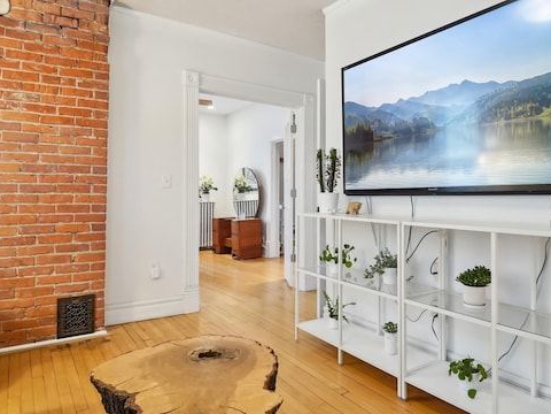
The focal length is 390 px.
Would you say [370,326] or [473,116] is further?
[370,326]

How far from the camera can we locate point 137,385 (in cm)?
130

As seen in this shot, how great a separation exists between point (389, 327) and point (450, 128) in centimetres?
117

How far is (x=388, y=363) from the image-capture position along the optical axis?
82.9 inches

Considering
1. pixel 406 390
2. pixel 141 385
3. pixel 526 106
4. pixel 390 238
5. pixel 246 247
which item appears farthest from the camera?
pixel 246 247

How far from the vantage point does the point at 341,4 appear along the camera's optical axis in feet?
9.49

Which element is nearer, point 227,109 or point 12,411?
point 12,411

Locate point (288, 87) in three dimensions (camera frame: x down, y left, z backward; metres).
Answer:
(-1.27, -0.15, -4.11)

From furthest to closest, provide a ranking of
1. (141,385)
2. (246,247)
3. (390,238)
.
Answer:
(246,247), (390,238), (141,385)

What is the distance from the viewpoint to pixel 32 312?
276 cm

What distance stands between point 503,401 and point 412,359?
53 cm

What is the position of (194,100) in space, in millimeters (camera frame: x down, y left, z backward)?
(-971, 733, -3576)

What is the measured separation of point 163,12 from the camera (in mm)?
3315

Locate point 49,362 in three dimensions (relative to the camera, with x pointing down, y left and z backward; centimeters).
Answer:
(97, 141, -251)

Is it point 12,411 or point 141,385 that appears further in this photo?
point 12,411

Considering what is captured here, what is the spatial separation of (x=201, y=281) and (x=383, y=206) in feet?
9.84

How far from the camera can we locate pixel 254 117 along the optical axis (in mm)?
7113

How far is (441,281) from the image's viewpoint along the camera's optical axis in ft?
7.02

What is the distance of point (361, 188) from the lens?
8.78 feet

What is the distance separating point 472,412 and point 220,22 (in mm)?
3401

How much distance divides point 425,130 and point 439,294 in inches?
36.8

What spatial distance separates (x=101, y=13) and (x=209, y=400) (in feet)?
9.60

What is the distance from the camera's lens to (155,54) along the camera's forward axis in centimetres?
342
